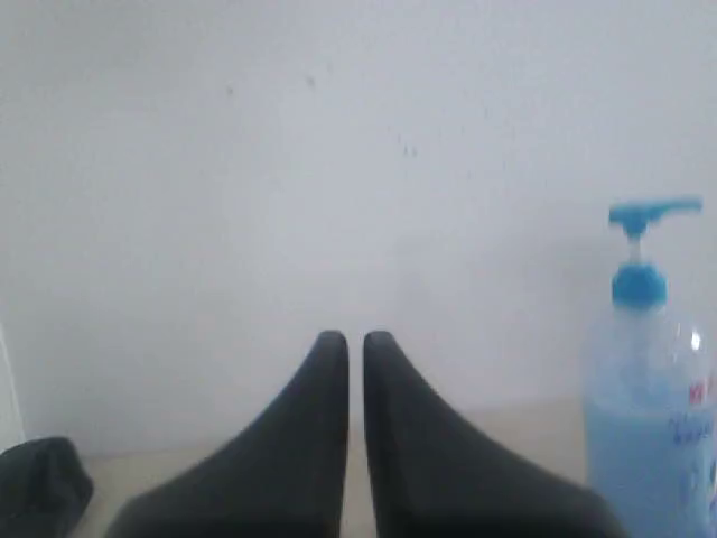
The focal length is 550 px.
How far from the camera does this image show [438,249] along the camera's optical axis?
0.645 metres

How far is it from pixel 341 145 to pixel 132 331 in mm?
332

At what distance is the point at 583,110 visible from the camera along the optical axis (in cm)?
60.4

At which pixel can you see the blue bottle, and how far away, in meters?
(652, 382), 0.408 meters

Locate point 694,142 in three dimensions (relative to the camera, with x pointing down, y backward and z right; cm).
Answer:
(-11.2, -61.4, 37.2)

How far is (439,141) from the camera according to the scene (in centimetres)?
61.2

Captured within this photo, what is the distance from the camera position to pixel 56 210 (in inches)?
24.50

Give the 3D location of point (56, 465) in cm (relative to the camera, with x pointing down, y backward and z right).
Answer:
(21.7, -54.6, -29.4)

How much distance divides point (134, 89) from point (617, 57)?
51.4 cm

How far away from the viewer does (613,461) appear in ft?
1.353

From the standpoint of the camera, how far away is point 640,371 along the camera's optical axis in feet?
1.350

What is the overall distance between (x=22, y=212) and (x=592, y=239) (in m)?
0.647

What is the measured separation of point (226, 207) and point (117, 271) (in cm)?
15.0

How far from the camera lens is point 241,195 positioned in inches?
24.56

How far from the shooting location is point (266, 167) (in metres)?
0.618
